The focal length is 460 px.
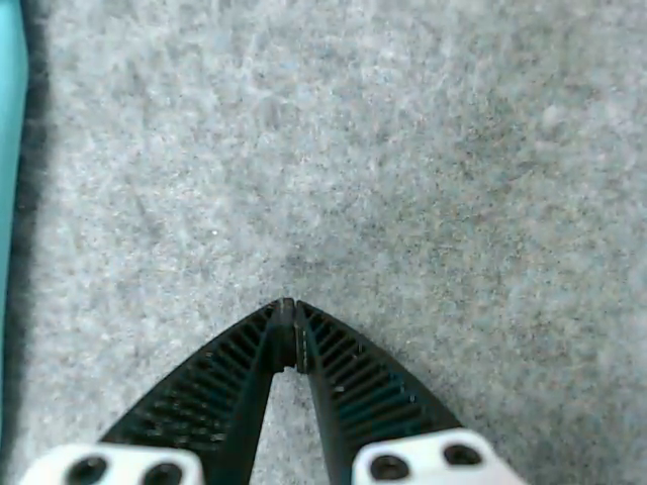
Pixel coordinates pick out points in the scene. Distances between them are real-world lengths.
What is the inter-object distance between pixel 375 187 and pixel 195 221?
0.05m

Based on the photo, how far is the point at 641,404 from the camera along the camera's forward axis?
0.428ft

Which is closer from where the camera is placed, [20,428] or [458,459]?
[458,459]

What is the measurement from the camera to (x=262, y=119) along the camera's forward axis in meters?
0.13

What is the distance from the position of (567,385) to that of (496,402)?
0.068ft

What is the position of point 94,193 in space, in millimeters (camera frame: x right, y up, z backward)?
(-63, 13, -135)

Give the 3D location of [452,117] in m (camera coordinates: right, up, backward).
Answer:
(0.040, 0.034, -0.132)

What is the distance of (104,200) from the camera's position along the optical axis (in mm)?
134

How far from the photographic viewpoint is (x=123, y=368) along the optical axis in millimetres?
133

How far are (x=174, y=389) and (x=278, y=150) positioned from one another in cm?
7.1

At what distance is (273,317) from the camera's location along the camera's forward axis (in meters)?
0.12

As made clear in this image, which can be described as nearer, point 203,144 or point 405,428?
point 405,428

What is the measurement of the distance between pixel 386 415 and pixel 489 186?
76 mm

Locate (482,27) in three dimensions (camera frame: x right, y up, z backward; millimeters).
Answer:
(49, 60, -133)

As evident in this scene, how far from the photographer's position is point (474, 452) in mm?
76

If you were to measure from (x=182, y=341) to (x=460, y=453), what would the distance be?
0.08 m

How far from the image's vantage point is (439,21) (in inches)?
5.25

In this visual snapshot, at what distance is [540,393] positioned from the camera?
131mm

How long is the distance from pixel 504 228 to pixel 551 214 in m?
0.01

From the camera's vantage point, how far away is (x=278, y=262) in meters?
0.13
